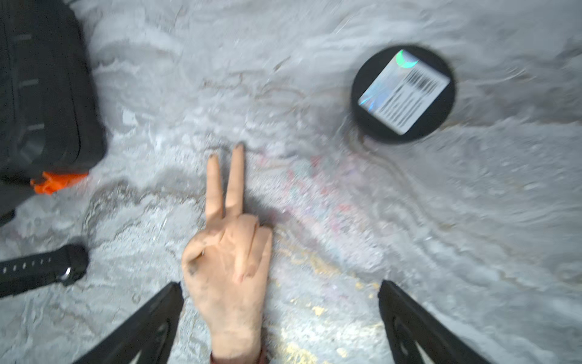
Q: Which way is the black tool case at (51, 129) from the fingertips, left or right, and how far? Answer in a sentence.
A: The left/right gap between the gripper fingers and the black tool case at (51, 129) measures 27.6 cm to the left.
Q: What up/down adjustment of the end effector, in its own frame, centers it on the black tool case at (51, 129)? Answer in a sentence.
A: The up/down move of the end effector in its own frame that lines it up with the black tool case at (51, 129) is 2.8 cm up.
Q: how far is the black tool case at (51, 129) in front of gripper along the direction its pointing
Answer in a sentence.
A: The forward distance from the fingertips along the approach axis to the black tool case at (51, 129) is 17.5 cm.
